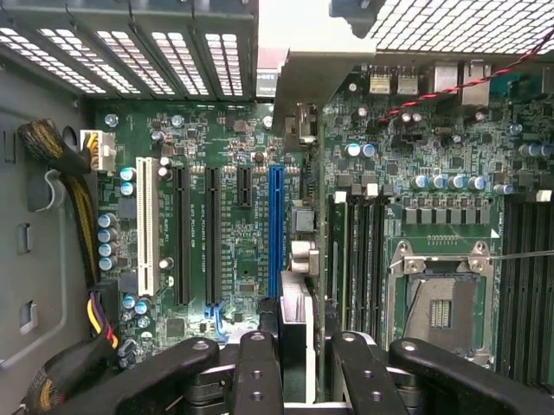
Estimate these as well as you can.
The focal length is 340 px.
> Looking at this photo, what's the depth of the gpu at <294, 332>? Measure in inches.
4.5 in
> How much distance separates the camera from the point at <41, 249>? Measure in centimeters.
17.5 cm
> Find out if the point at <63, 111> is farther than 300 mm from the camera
no
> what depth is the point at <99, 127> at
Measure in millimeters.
217 mm
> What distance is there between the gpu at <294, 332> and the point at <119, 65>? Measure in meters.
0.143 m
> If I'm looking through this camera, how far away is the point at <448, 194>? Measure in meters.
0.233 m
